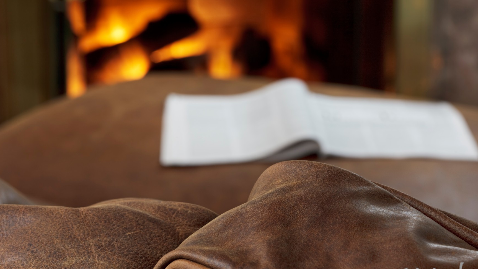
Prompt: What's the z-distance of the open book from the camera?
Response: 0.785 metres.

Prompt: Q: distance between the white book page at column 390, row 128 and point column 264, row 139?
Response: 0.180 metres.

Prompt: Given 0.3 metres, is point column 388, row 134 nearer the camera than that? True or false?
Response: False.

Prompt: How far into the scene is the white book page at column 390, row 128, counting from the camera?
Response: 0.870 metres.

Prompt: Depth estimate for point column 187, row 186, please.
Response: 0.773 metres.

Prompt: Point column 264, row 139 closer than 0.4 metres to the lens? True or false?
Response: False.

Prompt: From where this photo was taken, how far away is point column 227, row 140?
Response: 0.839 metres.

